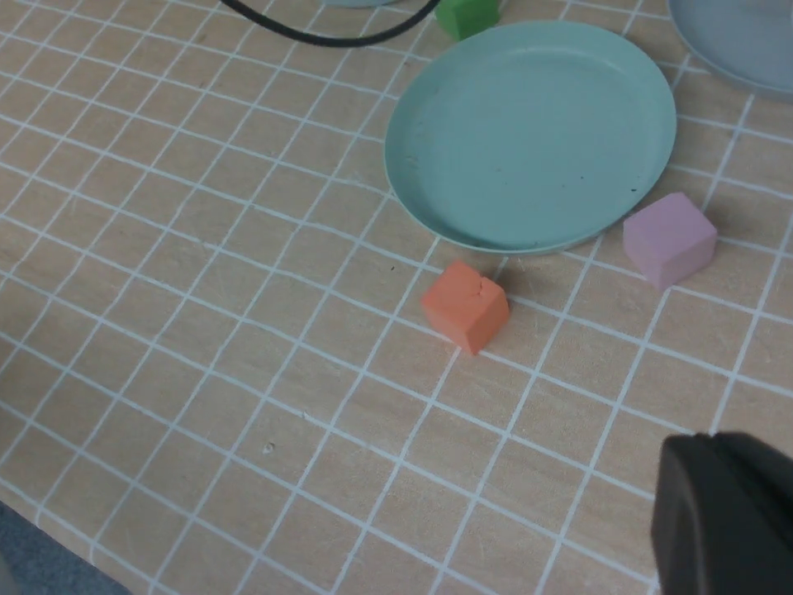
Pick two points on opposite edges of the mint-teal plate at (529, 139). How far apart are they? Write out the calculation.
True size ≈ 18.8 cm
Edges: (386, 138), (674, 138)
Size in the image = 674 - 386 = 288 px
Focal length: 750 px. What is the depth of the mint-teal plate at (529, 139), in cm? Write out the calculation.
Distance = focal length · true size / size in the image = 750 · 18.8 / 288 = 49.0 cm
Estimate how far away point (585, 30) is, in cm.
51.7
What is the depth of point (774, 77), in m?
0.479
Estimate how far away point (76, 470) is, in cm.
47.4
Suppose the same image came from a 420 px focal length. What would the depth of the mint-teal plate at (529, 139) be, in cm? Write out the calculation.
Distance = focal length · true size / size in the image = 420 · 18.8 / 288 = 27.4 cm
